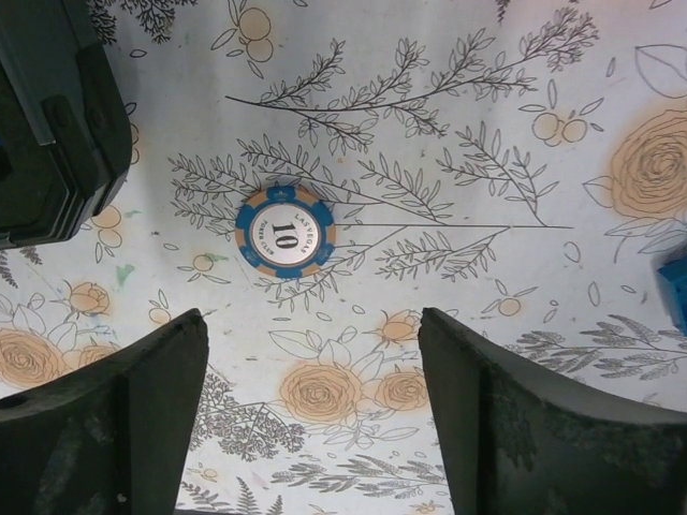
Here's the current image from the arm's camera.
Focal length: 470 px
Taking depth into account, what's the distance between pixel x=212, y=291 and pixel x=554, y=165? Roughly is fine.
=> They're about 14 centimeters apart.
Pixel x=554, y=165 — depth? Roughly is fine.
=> The depth is 17 centimeters.
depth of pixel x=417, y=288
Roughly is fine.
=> I'd say 20 centimeters.
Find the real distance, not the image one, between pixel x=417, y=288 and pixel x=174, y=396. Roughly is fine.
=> Looks like 11 centimeters.
